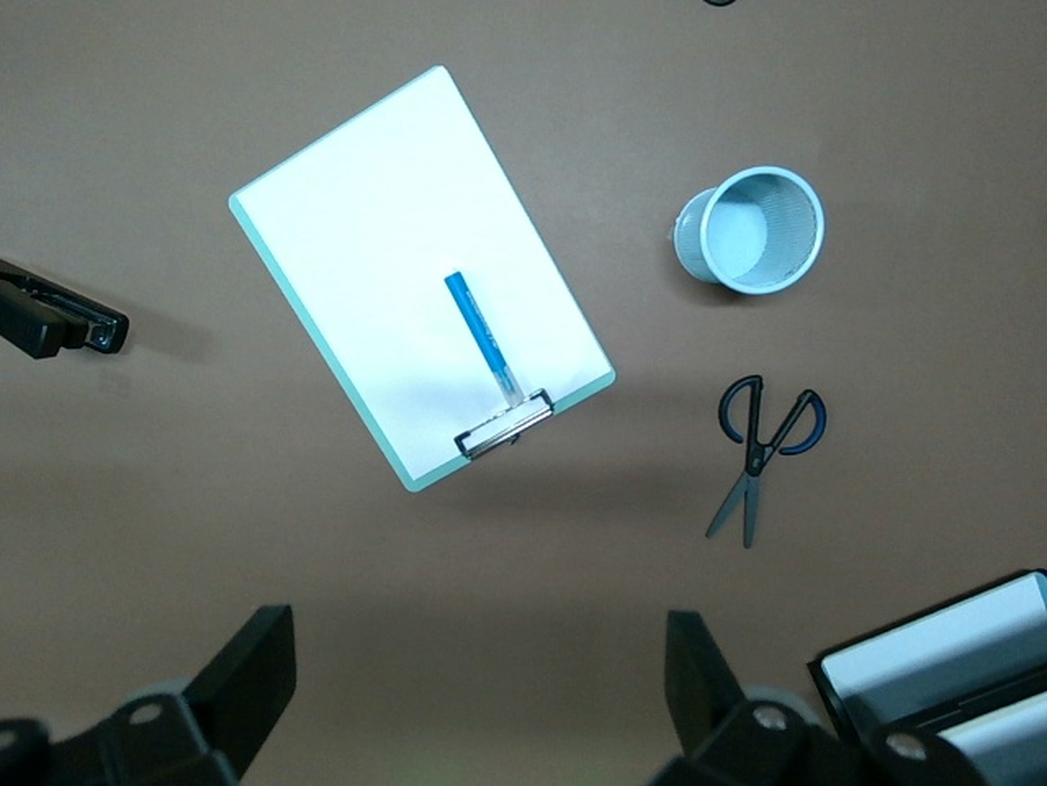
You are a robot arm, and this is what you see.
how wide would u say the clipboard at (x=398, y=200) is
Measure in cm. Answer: 22.1 centimeters.
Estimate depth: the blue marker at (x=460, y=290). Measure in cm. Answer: 54.6 centimeters.
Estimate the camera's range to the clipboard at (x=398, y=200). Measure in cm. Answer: 54.8 centimeters.
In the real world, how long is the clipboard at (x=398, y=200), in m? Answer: 0.311 meters.
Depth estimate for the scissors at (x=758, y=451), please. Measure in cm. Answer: 58.1 centimeters.
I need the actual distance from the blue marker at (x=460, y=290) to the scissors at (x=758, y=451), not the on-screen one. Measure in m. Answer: 0.307 meters.
